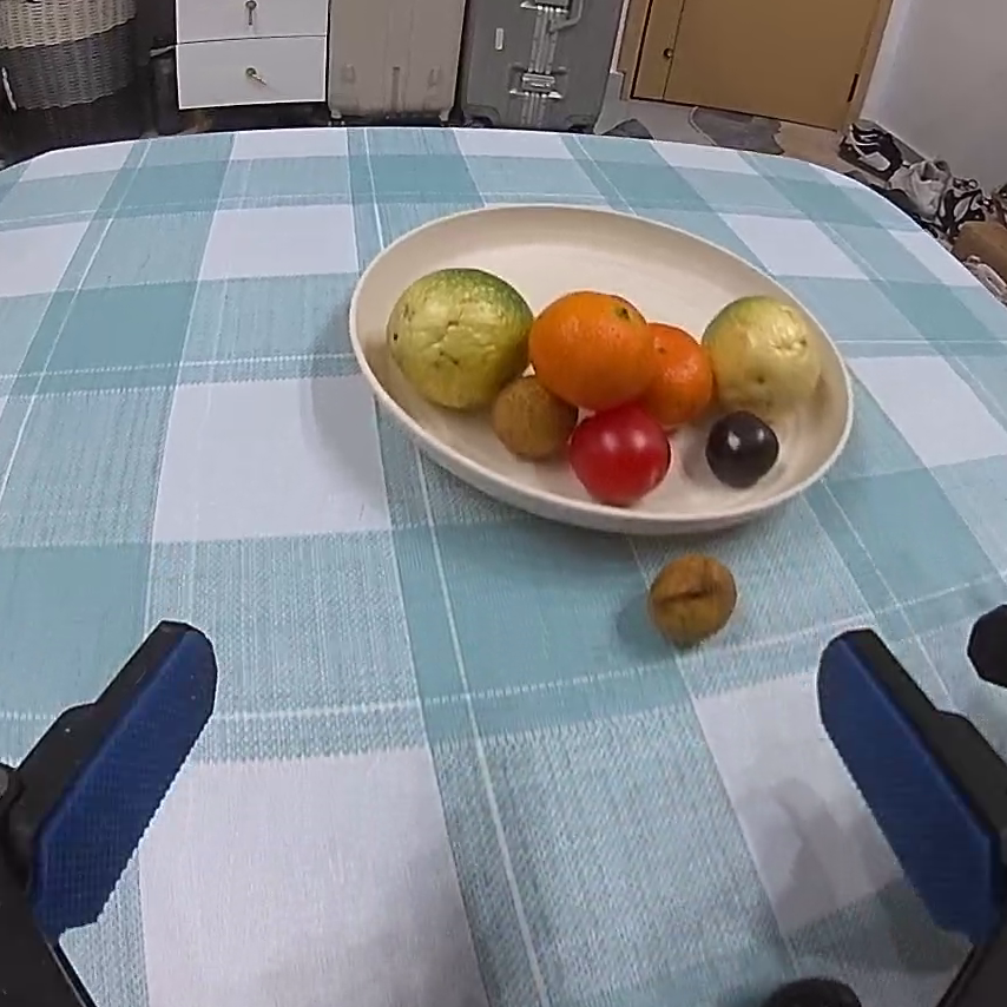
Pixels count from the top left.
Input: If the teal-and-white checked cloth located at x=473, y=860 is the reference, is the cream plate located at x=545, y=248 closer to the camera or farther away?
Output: Farther.
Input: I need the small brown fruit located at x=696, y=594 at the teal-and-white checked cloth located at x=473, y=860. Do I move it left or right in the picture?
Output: Left.
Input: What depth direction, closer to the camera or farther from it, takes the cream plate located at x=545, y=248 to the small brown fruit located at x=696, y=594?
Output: Closer.
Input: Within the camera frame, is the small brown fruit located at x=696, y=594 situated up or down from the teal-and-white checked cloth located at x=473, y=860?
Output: Up.
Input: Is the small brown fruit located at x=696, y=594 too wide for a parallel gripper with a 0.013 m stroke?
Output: Yes.
